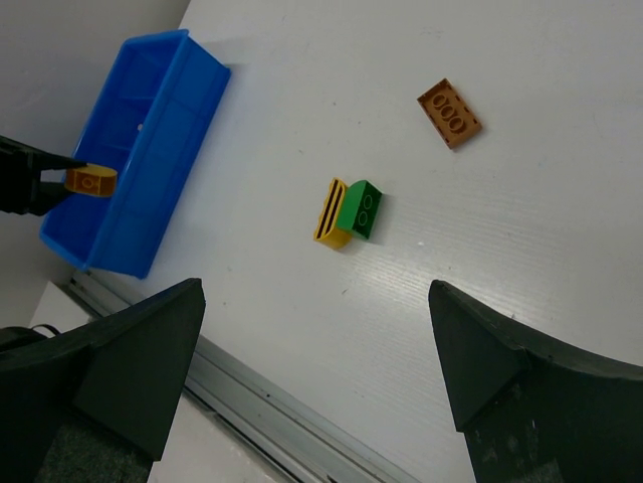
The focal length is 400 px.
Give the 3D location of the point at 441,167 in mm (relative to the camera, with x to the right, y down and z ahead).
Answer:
(98, -62, 346)

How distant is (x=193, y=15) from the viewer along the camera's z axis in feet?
2.338

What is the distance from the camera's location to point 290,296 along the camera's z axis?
0.400 m

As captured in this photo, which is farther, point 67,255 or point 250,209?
point 67,255

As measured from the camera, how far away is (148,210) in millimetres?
532

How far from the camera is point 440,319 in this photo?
0.442 feet

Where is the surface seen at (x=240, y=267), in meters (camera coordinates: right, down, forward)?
(-0.103, 0.033, 0.454)

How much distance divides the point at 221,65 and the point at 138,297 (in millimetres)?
353

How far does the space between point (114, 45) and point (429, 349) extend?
2.516 feet

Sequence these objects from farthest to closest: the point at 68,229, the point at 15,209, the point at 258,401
1. the point at 68,229
2. the point at 15,209
3. the point at 258,401

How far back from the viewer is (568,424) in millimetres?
62

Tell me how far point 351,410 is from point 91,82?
28.39 inches

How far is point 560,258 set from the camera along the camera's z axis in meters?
0.274

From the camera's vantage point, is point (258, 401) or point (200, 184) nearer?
point (258, 401)

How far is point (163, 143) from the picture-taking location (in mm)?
526

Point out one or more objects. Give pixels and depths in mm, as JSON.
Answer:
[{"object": "tray", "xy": [151, 151], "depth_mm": 514}]

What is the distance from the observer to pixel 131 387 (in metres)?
0.097

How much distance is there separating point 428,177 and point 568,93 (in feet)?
0.405
